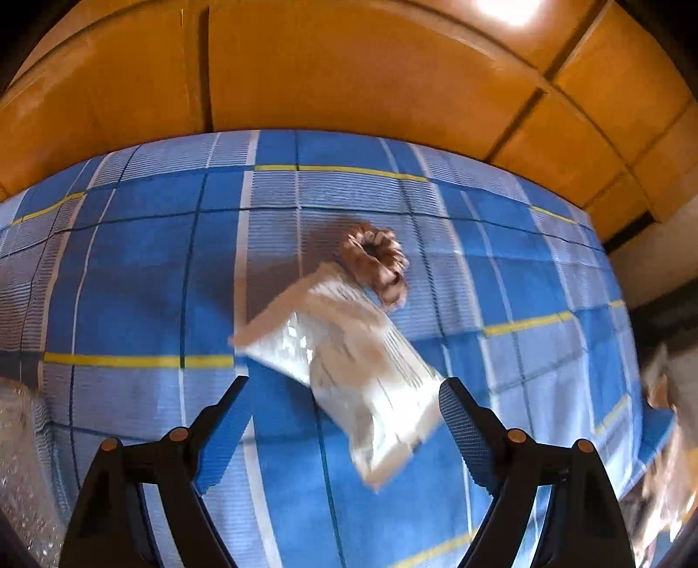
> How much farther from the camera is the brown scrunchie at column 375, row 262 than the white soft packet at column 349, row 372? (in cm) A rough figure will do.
3
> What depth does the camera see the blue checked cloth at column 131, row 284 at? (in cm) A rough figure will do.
14
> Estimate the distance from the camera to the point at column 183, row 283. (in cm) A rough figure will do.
15
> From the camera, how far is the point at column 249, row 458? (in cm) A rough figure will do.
13
